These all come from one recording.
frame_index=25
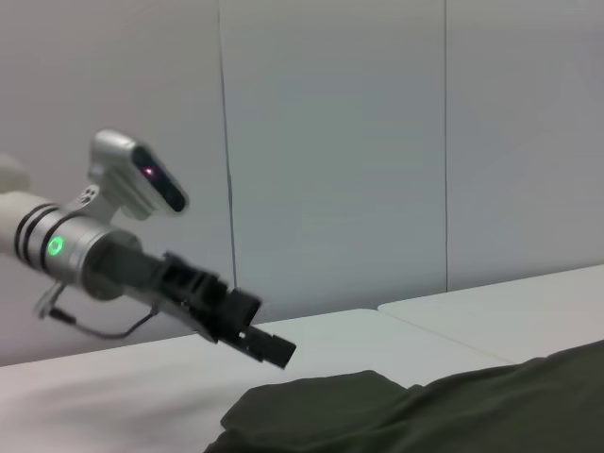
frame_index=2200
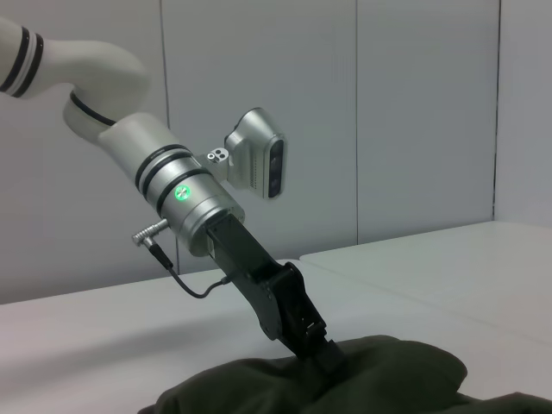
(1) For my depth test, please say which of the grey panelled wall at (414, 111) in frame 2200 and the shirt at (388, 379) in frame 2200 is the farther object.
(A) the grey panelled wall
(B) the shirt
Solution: (A)
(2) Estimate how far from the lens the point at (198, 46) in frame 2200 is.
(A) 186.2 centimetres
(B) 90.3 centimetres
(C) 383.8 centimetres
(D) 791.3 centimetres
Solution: (B)
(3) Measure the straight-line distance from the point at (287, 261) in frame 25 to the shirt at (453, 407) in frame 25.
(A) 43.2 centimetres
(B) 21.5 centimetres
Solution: (A)
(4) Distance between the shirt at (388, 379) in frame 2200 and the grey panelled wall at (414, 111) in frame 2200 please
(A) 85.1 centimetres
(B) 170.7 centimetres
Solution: (A)
